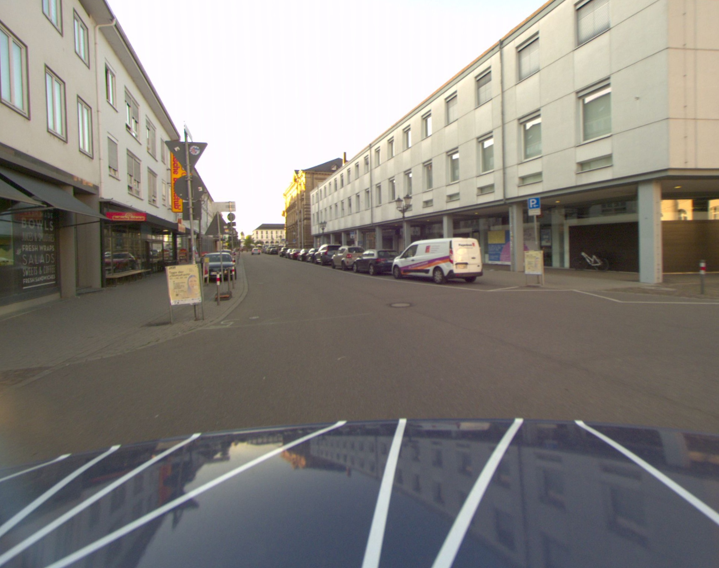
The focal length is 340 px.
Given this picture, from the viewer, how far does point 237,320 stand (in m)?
8.65

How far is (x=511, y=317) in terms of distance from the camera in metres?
7.08

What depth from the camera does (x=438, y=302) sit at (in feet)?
30.5

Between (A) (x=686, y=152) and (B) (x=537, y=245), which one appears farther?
(B) (x=537, y=245)

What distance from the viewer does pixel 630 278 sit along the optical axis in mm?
12543

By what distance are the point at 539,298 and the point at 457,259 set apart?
365 cm

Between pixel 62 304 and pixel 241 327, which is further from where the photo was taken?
pixel 62 304

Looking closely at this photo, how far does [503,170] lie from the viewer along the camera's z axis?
1601 centimetres

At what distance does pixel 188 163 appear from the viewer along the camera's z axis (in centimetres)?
820

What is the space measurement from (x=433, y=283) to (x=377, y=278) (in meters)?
3.50

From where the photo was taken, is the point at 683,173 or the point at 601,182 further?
the point at 601,182

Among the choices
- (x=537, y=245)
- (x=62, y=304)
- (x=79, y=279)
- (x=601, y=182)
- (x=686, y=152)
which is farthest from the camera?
(x=537, y=245)

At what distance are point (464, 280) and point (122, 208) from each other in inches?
607

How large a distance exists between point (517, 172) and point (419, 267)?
22.6 ft

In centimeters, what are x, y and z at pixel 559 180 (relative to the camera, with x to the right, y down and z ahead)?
(833, -423, 1284)

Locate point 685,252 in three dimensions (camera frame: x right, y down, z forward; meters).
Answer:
(13.34, -1.23, 12.30)

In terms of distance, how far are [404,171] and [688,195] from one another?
18370 millimetres

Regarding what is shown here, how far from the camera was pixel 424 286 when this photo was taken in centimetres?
1348

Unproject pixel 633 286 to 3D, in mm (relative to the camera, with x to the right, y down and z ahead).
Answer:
(9539, 129, 10772)

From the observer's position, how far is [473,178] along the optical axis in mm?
18256

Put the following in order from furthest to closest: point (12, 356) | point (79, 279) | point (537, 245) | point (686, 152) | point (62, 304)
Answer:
point (537, 245), point (79, 279), point (62, 304), point (686, 152), point (12, 356)

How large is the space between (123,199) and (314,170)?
55.2 meters

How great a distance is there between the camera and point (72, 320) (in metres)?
9.74
